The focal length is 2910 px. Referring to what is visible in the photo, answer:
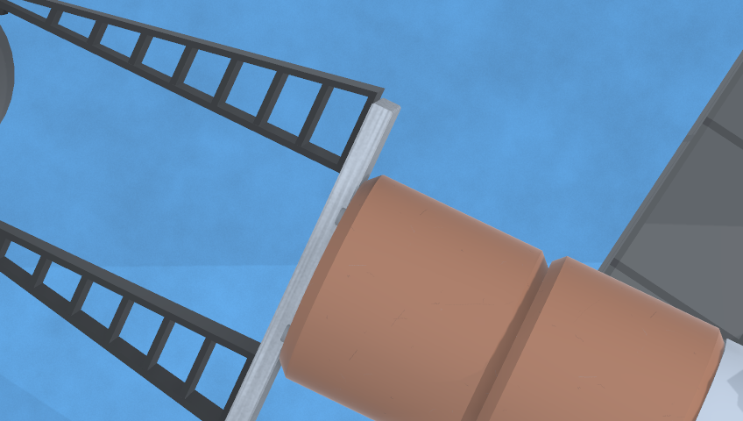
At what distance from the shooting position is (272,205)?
74.24 inches

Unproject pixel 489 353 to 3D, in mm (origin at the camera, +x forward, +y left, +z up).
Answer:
(739, -30, -36)

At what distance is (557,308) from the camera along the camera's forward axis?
742mm

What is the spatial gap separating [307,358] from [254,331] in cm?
113.8

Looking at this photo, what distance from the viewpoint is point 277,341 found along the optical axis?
0.764m

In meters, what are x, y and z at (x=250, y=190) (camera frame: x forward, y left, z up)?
(1.885, 0.079, 0.013)

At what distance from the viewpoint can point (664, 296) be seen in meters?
0.938

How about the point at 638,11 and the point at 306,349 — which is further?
the point at 638,11

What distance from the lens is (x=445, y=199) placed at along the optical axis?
1886 mm

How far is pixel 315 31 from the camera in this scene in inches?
74.18

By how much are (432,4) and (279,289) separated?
209 mm

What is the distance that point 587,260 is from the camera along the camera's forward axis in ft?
6.188

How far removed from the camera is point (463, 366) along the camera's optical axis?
2.428 feet

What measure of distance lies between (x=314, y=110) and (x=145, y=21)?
3.727 feet

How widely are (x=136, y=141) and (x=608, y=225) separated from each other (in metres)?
0.310

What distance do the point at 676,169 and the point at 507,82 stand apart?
94.9 centimetres

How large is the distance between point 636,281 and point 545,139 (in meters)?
0.950

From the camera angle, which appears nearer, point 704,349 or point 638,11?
point 704,349

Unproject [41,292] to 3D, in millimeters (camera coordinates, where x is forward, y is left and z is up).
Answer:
(777, 88, -22)

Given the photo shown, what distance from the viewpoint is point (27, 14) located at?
2.526 ft

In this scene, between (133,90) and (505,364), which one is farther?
(133,90)
